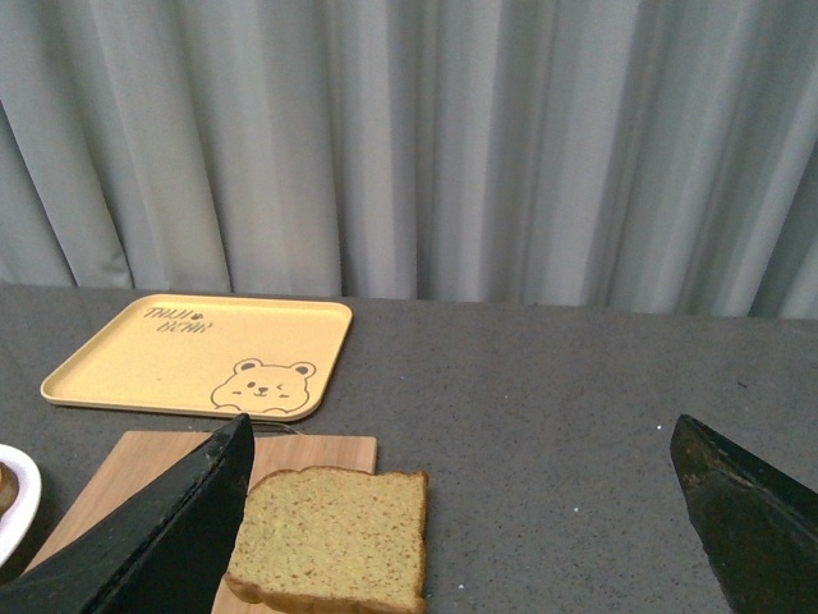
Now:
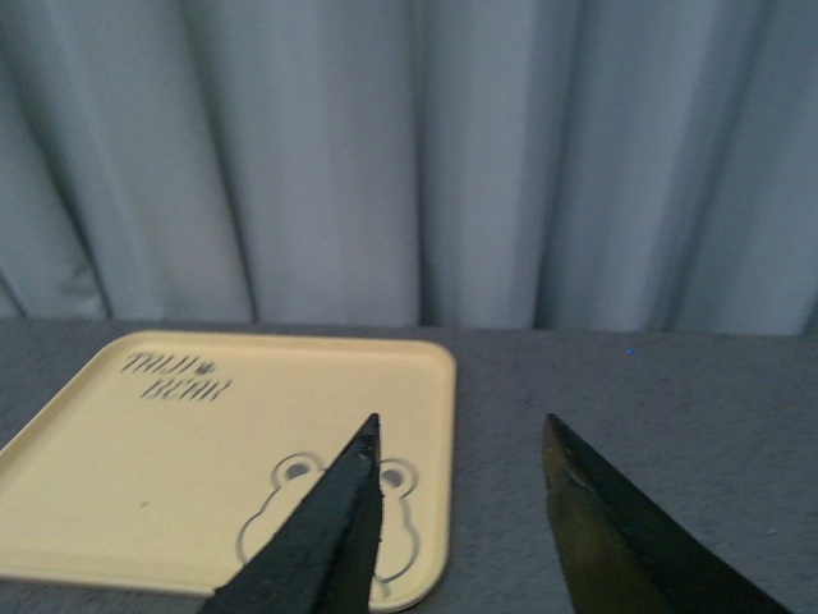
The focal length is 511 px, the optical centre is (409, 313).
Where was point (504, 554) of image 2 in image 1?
[354, 402]
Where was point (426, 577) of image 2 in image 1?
[309, 408]
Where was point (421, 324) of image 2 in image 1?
[342, 295]
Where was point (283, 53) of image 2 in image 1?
[249, 125]
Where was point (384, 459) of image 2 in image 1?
[298, 362]
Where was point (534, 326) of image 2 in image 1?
[416, 298]
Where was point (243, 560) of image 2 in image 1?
[215, 404]
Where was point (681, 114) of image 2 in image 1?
[487, 165]
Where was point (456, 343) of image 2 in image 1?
[360, 305]
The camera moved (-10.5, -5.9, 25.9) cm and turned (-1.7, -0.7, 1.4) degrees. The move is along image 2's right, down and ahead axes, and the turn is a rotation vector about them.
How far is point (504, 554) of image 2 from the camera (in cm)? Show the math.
Match in image 1: (354, 402)
Lens distortion: small
Without the rotation = (354, 402) rotated by (1.7, 0.7, -1.4) degrees = (363, 388)
Disparity in y = 388 − 554 = -166 px
Pixels from centre = 388 − 313 = 75 px
Depth = (focal length × move down − pixels from centre × move ahead) / disparity = (511 × (-5.9) − 75 × 25.9) / (-166) = (-3014.9 − 1942.5) / (-166) = -4957.4 / (-166) = 29.9 cm
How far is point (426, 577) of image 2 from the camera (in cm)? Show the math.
Match in image 1: (309, 408)
Lens distortion: small
Without the rotation = (309, 408) rotated by (1.7, 0.7, -1.4) degrees = (318, 395)
Disparity in y = 395 − 577 = -182 px
Pixels from centre = 395 − 313 = 82 px
Depth = (focal length × move down − pixels from centre × move ahead) / disparity = (511 × (-5.9) − 82 × 25.9) / (-182) = (-3014.9 − 2123.8) / (-182) = -5138.7 / (-182) = 28.2 cm
